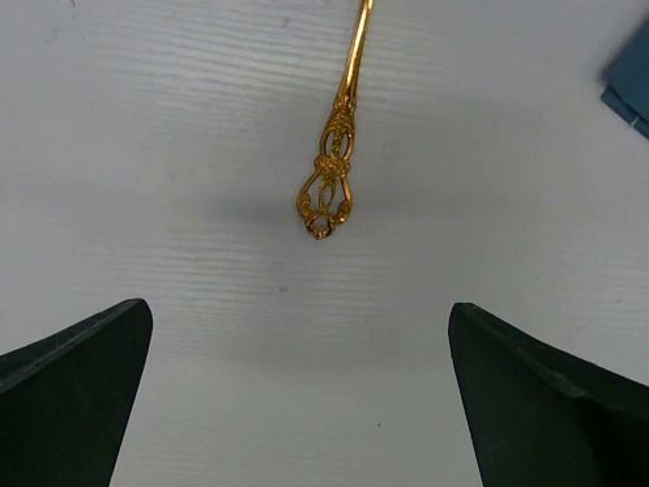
Prompt: From where this photo was taken, how far away is the white worktop @ <103, 103>?
Response: 8.9 in.

Prompt: What depth does the camera see the gold fork @ <327, 187> at?
Response: 9.4 in.

Prompt: Let me know the depth of the surface at <489, 276>.
Response: 10.0 in.

